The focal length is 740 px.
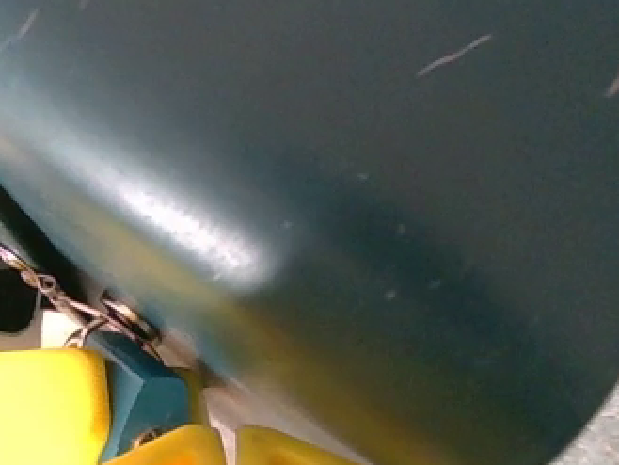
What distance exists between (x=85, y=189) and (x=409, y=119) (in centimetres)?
2.7

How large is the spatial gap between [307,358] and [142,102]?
2.4cm

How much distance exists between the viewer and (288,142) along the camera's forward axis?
54mm

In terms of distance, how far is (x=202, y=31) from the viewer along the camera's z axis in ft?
0.180

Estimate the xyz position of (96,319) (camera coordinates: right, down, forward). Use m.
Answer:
(-0.035, 0.014, 0.120)

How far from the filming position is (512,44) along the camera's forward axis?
5.8 centimetres

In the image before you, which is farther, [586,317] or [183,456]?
[183,456]

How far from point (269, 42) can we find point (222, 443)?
1.98 inches

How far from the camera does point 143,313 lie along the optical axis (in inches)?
3.98

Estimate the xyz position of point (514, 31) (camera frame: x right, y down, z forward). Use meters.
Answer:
(0.016, -0.016, 0.058)

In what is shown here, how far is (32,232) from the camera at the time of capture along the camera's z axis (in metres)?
0.096

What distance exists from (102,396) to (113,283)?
0.026 m

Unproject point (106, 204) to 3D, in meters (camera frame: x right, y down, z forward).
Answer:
(-0.017, -0.002, 0.059)

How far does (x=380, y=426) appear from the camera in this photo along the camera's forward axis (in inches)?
2.54

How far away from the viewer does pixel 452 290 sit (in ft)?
0.182

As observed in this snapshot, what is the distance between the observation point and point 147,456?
82 millimetres

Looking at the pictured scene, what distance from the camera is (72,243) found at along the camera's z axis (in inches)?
3.30

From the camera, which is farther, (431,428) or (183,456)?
(183,456)

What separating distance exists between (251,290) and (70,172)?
0.059 feet
